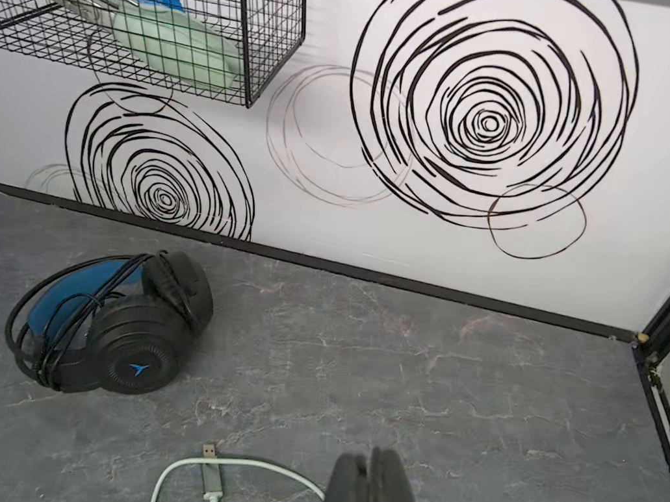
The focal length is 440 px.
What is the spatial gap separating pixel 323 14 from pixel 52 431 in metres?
0.501

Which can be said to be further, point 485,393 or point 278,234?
point 278,234

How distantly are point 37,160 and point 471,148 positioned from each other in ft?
2.260

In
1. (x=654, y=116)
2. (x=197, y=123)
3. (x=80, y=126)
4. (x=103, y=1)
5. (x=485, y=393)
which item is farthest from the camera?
(x=80, y=126)

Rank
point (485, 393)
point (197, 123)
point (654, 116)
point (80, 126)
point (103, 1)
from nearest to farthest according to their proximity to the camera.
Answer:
1. point (103, 1)
2. point (654, 116)
3. point (485, 393)
4. point (197, 123)
5. point (80, 126)

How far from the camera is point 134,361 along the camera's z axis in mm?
463

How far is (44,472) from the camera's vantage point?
1.474 ft

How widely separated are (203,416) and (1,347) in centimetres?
25.7

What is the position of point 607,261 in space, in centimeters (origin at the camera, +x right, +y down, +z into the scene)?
(36.7, 1.3, 56.1)

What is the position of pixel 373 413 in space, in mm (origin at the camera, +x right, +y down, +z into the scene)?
(45, 170, 501)

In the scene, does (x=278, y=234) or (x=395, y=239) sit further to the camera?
(x=278, y=234)

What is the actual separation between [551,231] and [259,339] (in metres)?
0.402

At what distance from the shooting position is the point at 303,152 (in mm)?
601

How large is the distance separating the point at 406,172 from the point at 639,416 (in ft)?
1.299

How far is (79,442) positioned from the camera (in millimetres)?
470

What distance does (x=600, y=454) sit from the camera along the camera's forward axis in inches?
18.74

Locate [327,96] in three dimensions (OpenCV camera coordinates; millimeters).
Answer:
(-9, -183, 539)

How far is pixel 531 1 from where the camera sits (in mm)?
409

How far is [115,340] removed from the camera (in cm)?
45.0

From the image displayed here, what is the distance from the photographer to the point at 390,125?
1.766ft

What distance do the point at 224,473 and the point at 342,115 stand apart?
1.304 feet

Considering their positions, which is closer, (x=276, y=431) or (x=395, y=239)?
(x=276, y=431)

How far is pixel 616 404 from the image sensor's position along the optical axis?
1.698ft
